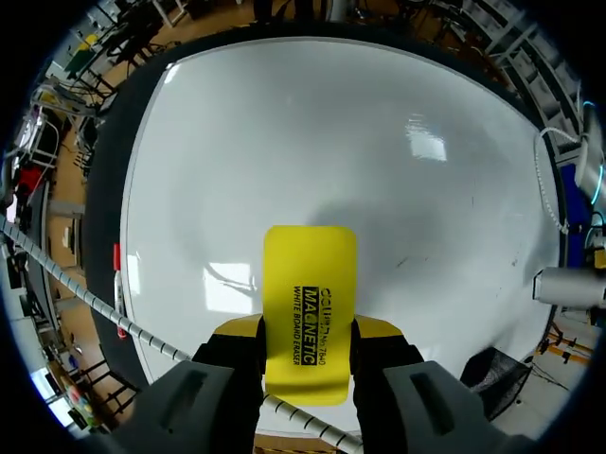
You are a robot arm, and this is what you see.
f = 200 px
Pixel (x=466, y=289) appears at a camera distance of 17.6 centimeters.
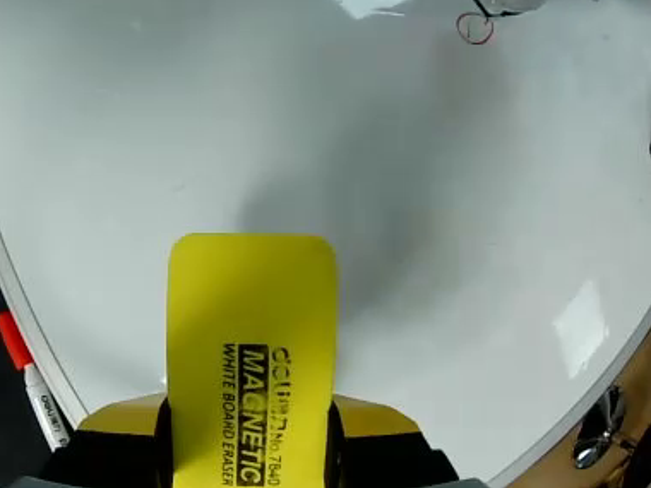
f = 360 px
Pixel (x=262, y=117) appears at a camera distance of 18.1 centimeters.
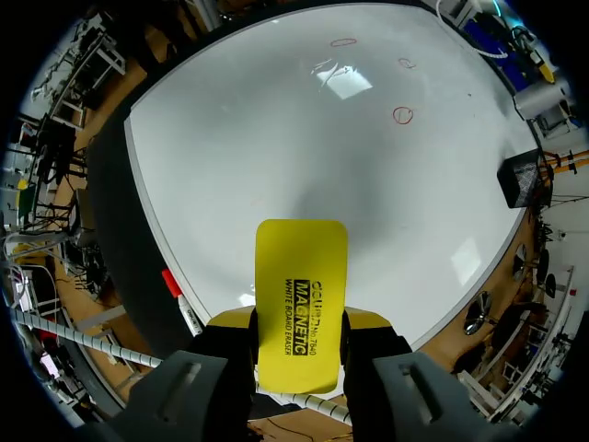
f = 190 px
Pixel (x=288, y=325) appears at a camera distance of 8.7 centimeters.
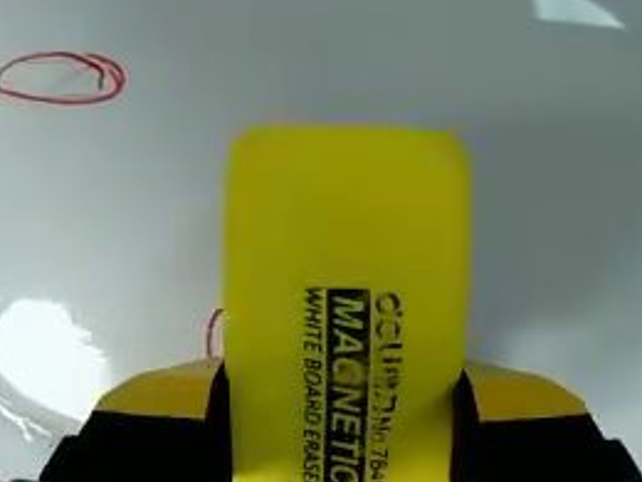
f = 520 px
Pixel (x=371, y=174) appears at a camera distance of 9.4 centimeters.
